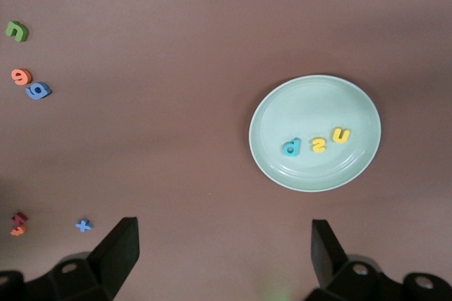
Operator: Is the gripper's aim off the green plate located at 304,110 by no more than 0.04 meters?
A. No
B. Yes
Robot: A. No
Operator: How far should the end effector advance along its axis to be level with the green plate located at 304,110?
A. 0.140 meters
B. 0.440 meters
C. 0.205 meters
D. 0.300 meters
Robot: D. 0.300 meters
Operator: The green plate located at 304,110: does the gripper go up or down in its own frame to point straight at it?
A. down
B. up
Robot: B. up
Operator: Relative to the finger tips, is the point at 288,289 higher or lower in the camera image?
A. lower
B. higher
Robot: A. lower
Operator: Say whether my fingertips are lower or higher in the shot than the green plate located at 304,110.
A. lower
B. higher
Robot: A. lower
